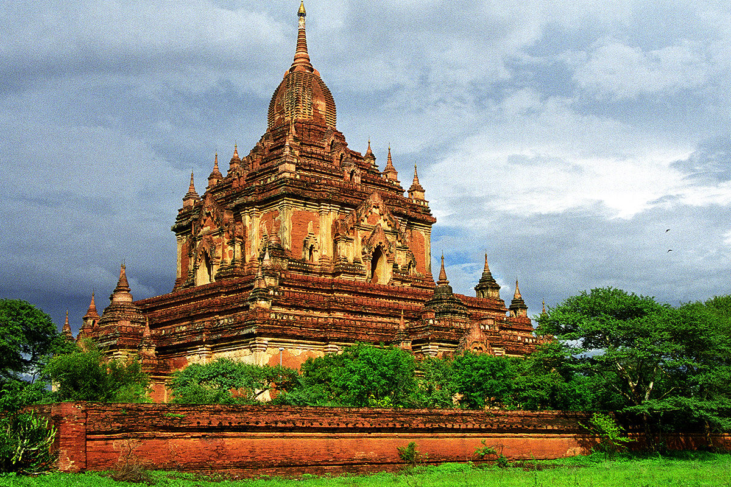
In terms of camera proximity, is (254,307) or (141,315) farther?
(141,315)

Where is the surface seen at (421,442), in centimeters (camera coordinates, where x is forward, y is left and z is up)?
(2520, -168, -595)

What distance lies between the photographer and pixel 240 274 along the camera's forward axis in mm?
42250

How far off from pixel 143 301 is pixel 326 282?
39.3 ft

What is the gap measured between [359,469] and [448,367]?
9.33 m

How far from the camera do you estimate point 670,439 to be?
108 ft

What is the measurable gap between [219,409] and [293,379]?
10.0 metres

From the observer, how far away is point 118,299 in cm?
4384

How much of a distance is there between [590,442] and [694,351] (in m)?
5.43

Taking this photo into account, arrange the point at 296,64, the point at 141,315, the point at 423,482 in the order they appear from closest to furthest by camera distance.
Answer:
the point at 423,482
the point at 141,315
the point at 296,64

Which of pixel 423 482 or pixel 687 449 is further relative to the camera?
pixel 687 449

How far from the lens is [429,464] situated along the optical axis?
25.1 m

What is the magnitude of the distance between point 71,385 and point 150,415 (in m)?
10.3

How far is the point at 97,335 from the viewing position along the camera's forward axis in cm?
4209

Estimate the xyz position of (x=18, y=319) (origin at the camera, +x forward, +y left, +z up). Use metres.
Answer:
(35.66, 14.63, -3.22)

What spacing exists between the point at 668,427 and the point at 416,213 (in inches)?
818

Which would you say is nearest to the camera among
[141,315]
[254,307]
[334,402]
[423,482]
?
[423,482]

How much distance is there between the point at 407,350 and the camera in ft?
120

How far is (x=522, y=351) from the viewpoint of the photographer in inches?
1583

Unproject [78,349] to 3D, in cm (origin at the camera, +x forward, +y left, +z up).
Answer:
(3784, 1283, -476)

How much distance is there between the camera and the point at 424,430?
25375mm

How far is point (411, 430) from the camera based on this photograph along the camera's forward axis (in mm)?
25062
